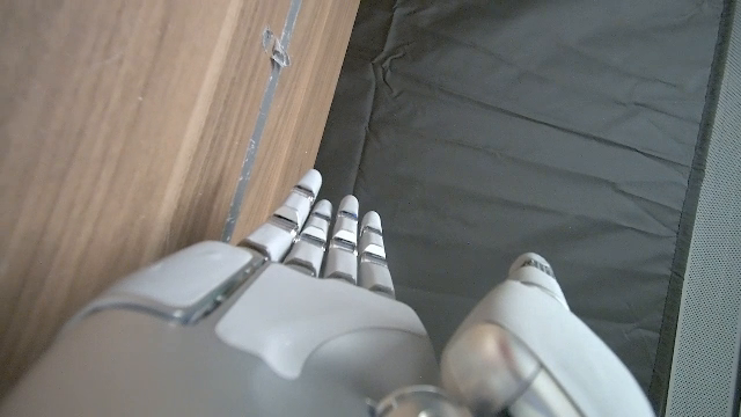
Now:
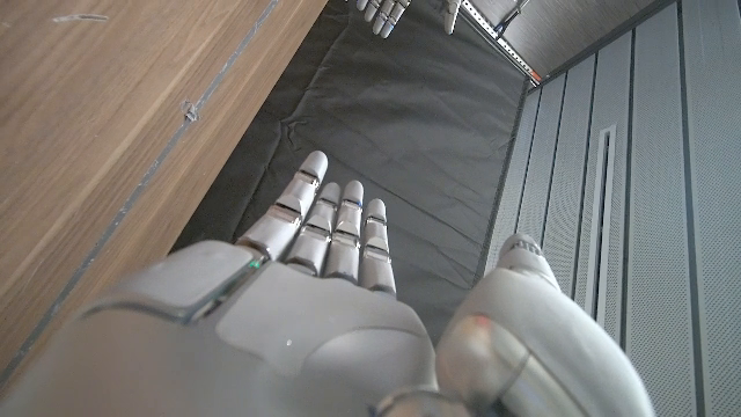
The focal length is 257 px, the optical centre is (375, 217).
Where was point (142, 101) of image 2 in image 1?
[202, 20]
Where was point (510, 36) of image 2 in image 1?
out of view
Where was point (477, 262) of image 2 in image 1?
[684, 193]
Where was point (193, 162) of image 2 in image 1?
[293, 138]
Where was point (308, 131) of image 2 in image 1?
[407, 65]
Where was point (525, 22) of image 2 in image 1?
out of view
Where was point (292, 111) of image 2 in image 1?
[382, 45]
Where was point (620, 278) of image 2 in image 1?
out of view
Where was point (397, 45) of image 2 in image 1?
out of view
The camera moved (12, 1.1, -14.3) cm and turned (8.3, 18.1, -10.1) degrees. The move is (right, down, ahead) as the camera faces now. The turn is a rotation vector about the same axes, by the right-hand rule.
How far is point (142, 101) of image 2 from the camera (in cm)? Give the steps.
Match in image 1: (202, 20)
Lens distortion: small, but non-square pixels can throw off triangulation
Depth by eye ≈ 26.4 cm
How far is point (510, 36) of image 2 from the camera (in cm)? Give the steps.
Match in image 1: out of view, so can't triangulate
Depth by eye ≈ 195.5 cm
